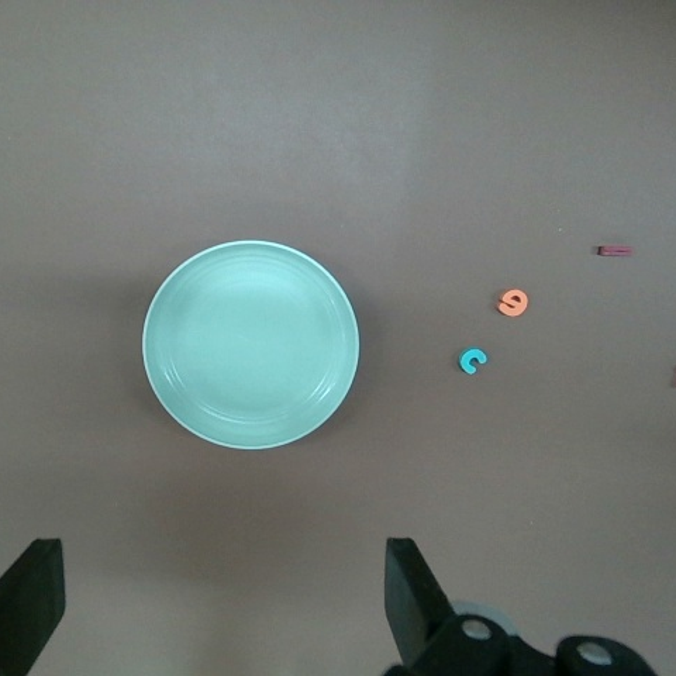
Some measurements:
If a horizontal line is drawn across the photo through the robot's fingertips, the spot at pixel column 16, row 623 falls below it.
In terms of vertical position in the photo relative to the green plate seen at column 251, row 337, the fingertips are further down.
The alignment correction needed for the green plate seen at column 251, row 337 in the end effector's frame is 0.1 cm right and 3.8 cm up.
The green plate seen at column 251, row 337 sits 35.9 cm from the gripper's fingertips.
